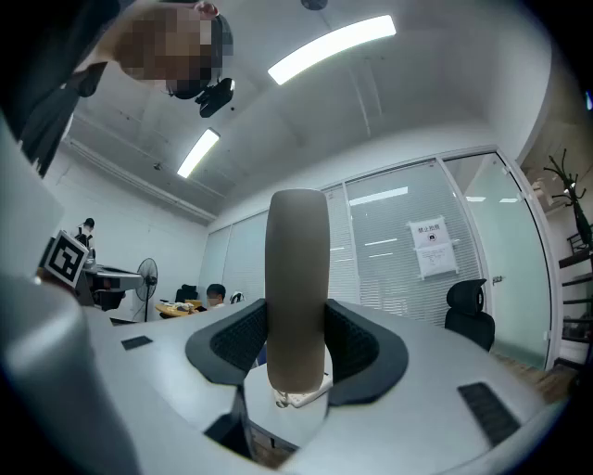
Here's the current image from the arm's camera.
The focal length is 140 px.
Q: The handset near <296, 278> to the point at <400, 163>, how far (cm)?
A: 168.7 centimetres
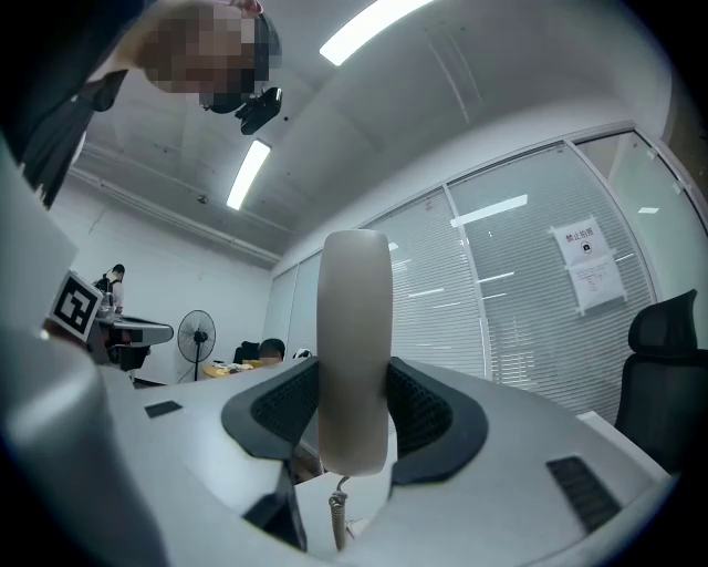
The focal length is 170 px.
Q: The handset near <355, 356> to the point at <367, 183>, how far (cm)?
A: 210.1 centimetres
